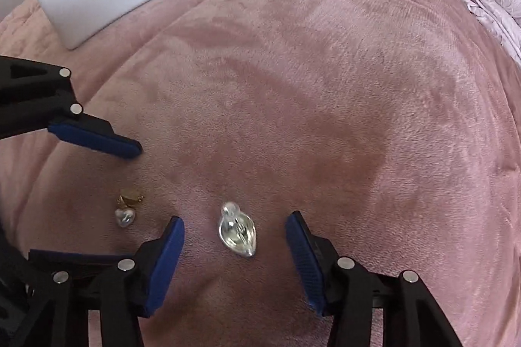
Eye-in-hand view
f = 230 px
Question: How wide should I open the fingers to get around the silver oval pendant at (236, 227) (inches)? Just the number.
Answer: 0.7

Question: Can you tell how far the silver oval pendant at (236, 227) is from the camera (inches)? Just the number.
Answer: 4.3

